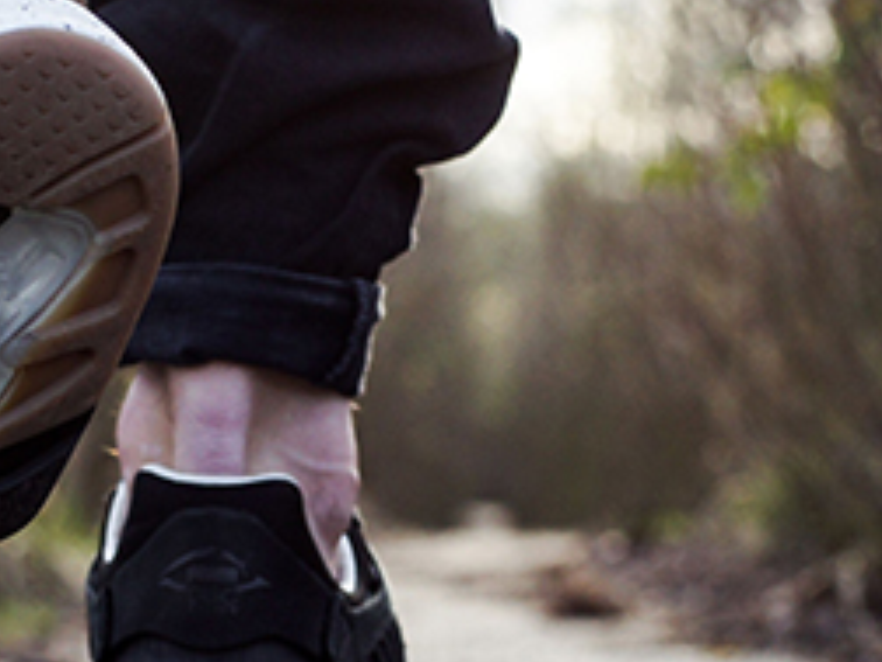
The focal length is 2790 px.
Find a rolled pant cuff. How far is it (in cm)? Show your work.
Location: (260, 323)
Edge pixels: (145, 313), (372, 331)
Size in the image = sqrt((372 - 145)**2 + (331 - 313)**2) = 228 px
Actual size ~ 7.3 cm
Distance = focal length * actual size / size in the image = 2790 * 7.3 / 228 = 89.3 cm
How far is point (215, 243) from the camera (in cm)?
89.4
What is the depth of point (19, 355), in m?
0.716
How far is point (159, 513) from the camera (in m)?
0.883
